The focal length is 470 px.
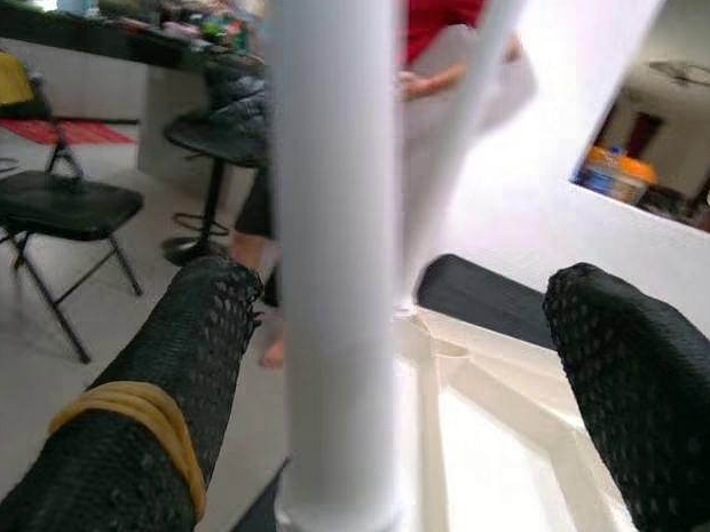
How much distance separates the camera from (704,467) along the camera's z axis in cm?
6.2

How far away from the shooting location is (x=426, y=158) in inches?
16.34

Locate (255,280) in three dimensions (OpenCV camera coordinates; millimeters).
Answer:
(-21, 3, 100)

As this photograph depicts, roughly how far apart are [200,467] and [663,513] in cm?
6.6

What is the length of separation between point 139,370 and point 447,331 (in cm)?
42.2

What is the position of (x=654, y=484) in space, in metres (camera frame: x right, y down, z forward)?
(0.044, 0.032, 0.068)

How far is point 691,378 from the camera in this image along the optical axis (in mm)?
62

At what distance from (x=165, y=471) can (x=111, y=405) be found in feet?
0.037

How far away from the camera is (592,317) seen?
0.082m

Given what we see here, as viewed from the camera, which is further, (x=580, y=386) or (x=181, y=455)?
(x=580, y=386)

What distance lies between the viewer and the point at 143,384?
0.062 metres

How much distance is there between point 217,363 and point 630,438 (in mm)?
66

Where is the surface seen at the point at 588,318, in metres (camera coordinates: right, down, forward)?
(0.042, 0.009, 0.083)

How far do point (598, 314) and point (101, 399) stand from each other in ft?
0.259

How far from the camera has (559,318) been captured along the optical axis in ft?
0.305

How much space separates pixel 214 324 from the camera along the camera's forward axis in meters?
0.075

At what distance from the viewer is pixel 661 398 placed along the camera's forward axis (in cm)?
6.6

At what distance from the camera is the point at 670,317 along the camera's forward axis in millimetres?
71

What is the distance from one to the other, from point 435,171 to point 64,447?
382mm

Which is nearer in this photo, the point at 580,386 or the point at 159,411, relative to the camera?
the point at 159,411
